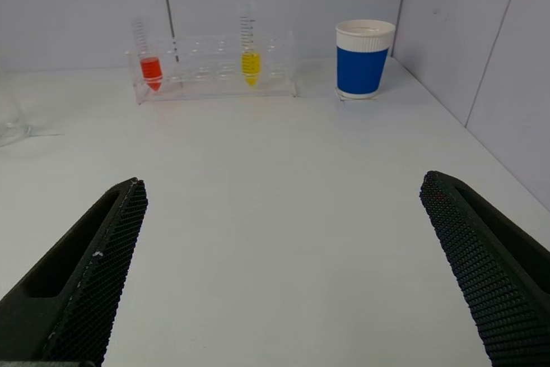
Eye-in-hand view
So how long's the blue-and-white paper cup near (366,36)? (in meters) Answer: 0.108 meters.
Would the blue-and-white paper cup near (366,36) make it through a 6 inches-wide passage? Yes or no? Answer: Yes.
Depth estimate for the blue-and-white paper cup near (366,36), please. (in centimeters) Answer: 45.7 centimeters.
